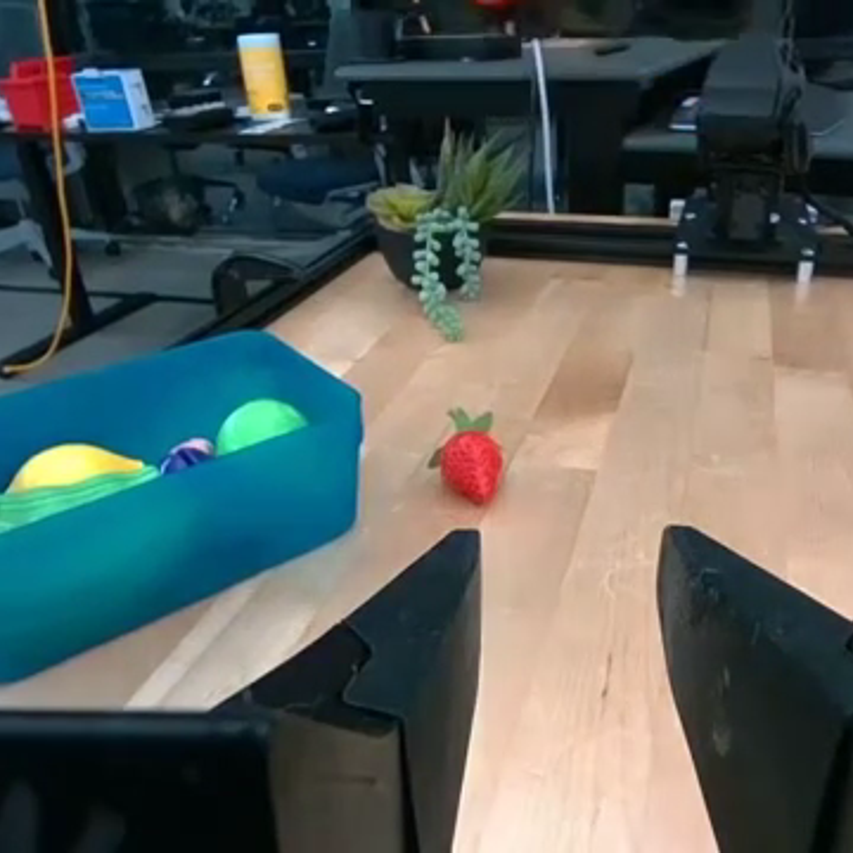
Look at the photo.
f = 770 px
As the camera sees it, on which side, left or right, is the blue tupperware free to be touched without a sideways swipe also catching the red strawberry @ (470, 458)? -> Left.
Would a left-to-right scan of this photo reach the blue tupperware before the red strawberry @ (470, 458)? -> Yes.
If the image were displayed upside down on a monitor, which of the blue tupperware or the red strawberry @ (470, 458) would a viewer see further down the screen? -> The red strawberry.
